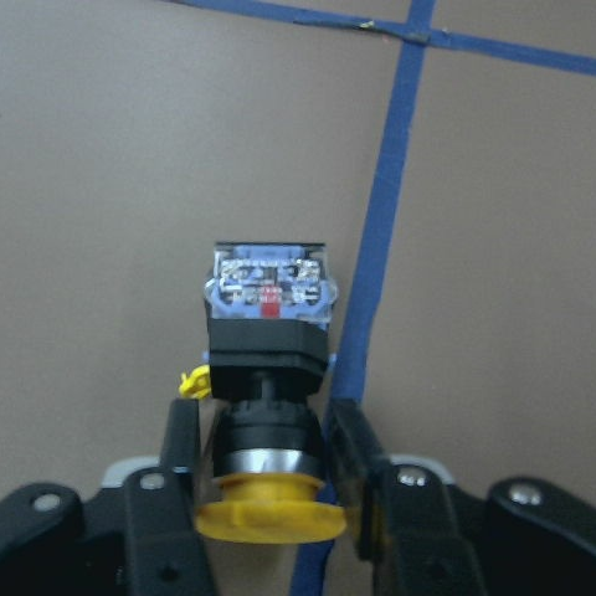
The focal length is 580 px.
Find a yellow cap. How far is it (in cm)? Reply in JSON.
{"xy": [267, 508], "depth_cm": 13.1}
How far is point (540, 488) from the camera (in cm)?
10.9
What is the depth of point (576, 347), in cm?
17.9
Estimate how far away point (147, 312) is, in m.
0.188
